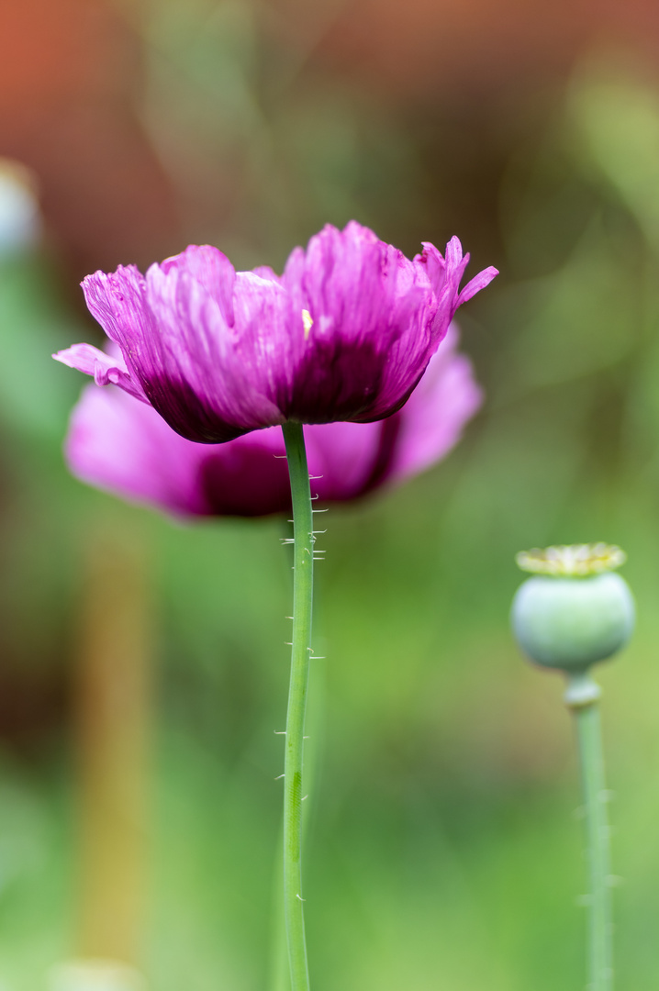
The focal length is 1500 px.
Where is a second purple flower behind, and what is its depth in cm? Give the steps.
Location: (250, 460)
Edges: (72, 469), (463, 424)
Size in pixels = √((463 - 72)² + (469 - 424)²) = 394 px
True size ≈ 10.2 cm
Depth = focal length · true size / size in pixels = 1500 · 10.2 / 394 = 38.8 cm
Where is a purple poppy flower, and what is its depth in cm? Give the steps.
Location: (274, 334)
Edges: (58, 358), (495, 274)
Size in pixels = √((495 - 58)² + (358 - 274)²) = 445 px
True size ≈ 8.6 cm
Depth = focal length · true size / size in pixels = 1500 · 8.6 / 445 = 29.0 cm
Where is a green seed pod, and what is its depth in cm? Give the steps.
Location: (573, 606)
Edges: (555, 667), (591, 544)
Size in pixels = √((591 - 555)² + (667 - 544)²) = 128 px
True size ≈ 2.8 cm
Depth = focal length · true size / size in pixels = 1500 · 2.8 / 128 = 32.8 cm
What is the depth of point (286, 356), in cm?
29.1
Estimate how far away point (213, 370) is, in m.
0.29
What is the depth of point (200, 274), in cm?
29.2
